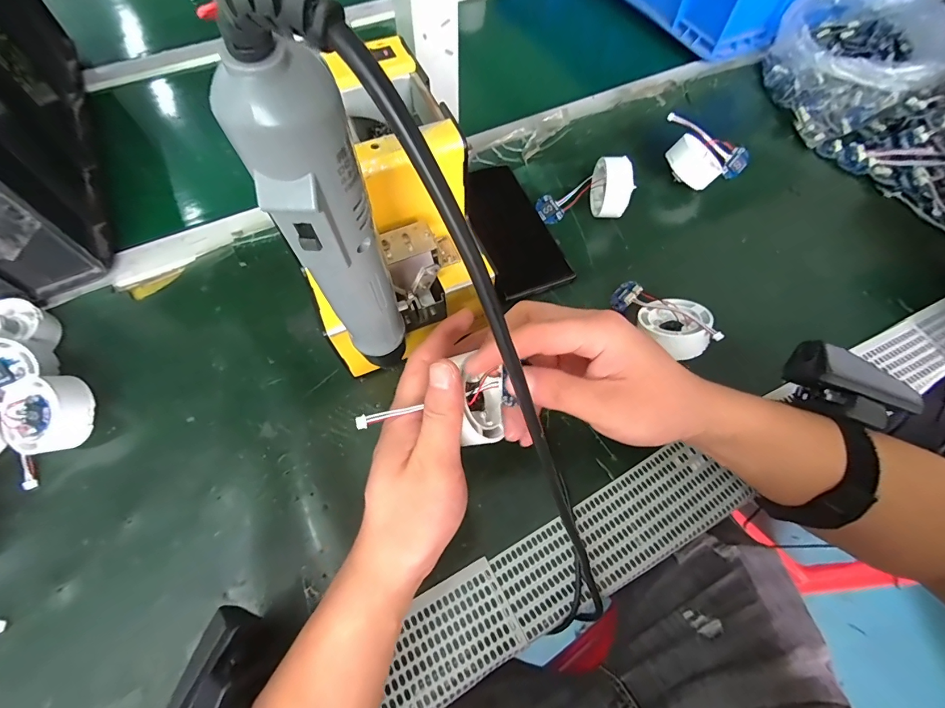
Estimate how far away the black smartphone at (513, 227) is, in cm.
39.5
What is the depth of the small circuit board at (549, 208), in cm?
41.6
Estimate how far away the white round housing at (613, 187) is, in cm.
39.6
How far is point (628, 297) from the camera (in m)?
0.357
